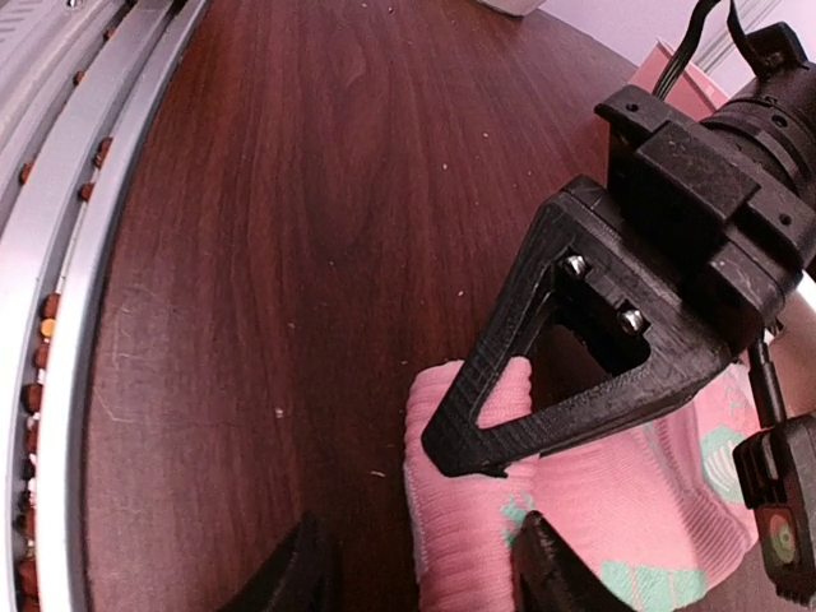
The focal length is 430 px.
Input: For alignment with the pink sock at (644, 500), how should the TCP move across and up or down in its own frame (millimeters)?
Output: Move 84 mm right and 34 mm down.
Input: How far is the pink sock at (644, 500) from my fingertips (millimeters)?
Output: Looks like 96 mm.
